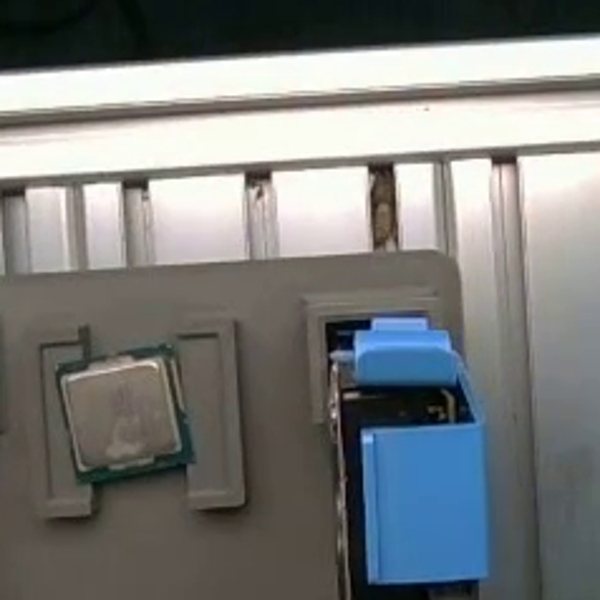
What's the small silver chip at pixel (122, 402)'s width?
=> around 3.5 centimetres
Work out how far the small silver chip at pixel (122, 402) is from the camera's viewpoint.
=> around 30.4 centimetres
